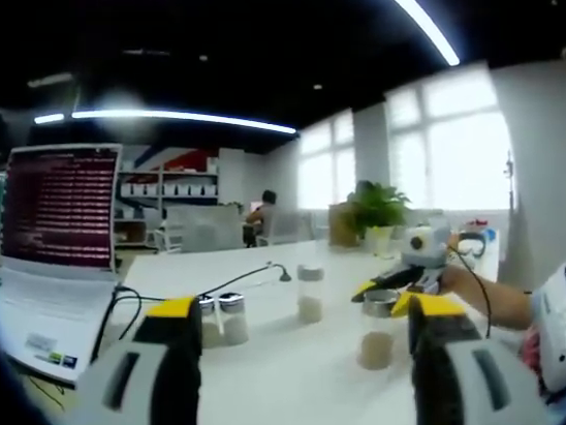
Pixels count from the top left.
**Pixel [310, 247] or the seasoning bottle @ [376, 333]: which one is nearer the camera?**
the seasoning bottle @ [376, 333]

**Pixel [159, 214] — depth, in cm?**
306.6 cm

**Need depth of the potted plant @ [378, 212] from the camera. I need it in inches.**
41.6 in

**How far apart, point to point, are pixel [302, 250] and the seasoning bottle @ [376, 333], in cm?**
95.4 cm

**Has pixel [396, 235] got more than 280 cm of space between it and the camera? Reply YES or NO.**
NO

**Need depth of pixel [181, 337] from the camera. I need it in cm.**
7.3 cm

